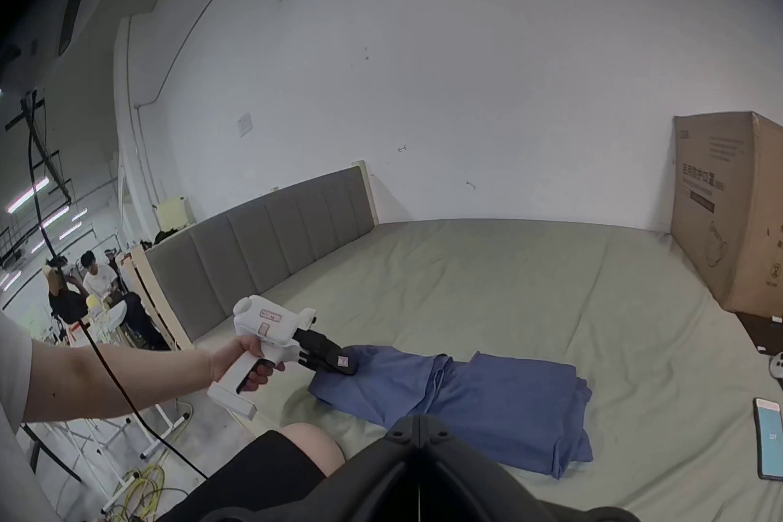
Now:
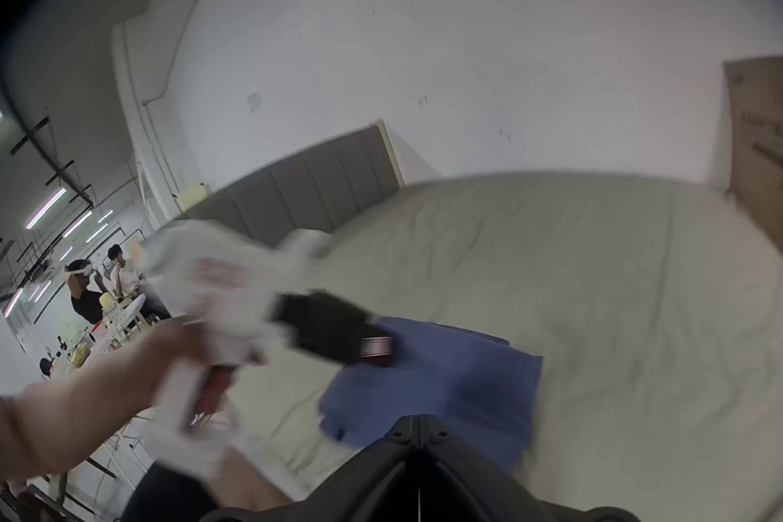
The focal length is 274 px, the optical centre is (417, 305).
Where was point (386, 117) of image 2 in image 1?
[367, 159]
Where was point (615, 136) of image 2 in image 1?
[566, 189]
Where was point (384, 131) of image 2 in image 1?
[364, 172]
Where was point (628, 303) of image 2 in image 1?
[550, 328]
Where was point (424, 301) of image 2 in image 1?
[397, 325]
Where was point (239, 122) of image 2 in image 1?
[227, 143]
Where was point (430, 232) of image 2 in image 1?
[402, 270]
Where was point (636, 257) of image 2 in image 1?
[563, 294]
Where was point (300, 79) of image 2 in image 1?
[292, 112]
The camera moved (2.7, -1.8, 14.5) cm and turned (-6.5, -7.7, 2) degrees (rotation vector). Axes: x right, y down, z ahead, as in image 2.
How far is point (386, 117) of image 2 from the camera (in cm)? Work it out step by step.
Same point in image 1: (367, 159)
Lens distortion: too large to triangulate
Depth by eye ≈ 114.5 cm
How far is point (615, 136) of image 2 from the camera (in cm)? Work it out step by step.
Same point in image 1: (566, 189)
Lens distortion: too large to triangulate
Depth by eye ≈ 68.8 cm
